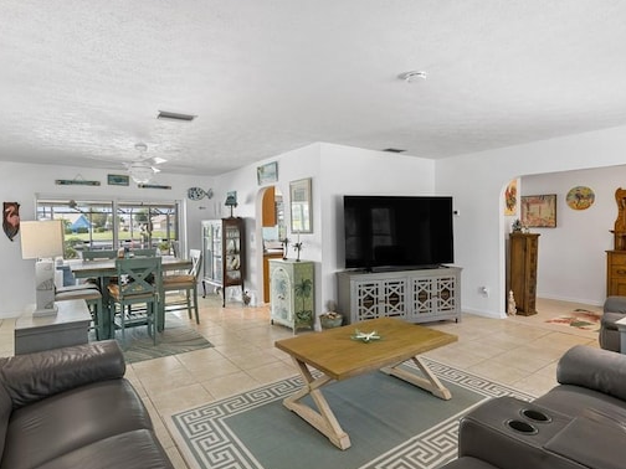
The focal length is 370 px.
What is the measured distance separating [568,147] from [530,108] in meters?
1.45

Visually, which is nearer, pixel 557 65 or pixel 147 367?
pixel 557 65

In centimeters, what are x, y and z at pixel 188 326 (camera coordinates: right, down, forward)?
(-166, 122, 493)

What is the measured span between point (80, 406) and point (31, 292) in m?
5.10

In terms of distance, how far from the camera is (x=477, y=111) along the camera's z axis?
3310 millimetres

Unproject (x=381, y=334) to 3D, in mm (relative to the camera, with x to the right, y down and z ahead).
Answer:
(541, 782, 2932)

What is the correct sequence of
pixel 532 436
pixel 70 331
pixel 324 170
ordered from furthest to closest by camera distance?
pixel 324 170
pixel 70 331
pixel 532 436

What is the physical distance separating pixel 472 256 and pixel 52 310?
16.4 ft

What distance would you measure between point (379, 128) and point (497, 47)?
1.80 m

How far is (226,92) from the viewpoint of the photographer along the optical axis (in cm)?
275

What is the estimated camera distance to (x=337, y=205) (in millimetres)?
4744

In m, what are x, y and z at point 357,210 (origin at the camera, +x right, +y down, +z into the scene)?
(0.56, -0.31, 4.70)

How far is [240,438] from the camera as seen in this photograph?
2.36 m

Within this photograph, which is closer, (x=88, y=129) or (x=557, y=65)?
(x=557, y=65)

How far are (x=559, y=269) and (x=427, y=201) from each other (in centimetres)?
297

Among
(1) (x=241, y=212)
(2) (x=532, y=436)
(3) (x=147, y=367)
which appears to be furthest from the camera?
(1) (x=241, y=212)

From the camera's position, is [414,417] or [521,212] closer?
[414,417]

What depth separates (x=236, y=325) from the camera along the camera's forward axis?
4.99 metres

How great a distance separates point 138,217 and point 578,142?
22.6 feet

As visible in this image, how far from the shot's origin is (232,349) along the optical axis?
4.03m

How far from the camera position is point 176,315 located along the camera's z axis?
5.51 metres

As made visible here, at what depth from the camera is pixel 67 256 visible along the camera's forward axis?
6.15 m

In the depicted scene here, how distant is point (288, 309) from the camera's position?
4.71 m
